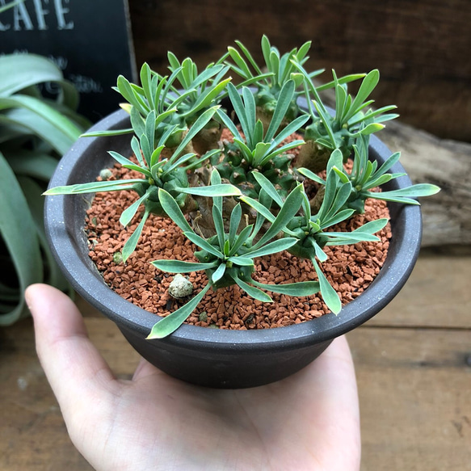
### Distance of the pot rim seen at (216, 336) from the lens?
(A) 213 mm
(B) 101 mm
(A)

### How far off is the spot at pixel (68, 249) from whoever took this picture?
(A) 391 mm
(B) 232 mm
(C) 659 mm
(B)

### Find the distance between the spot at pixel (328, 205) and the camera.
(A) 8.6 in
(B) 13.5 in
(A)

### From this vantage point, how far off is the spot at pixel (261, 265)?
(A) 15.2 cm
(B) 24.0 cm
(B)

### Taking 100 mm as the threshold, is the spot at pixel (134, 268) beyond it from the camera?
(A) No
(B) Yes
(B)

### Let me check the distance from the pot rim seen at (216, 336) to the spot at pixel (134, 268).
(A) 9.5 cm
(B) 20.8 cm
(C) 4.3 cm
(C)

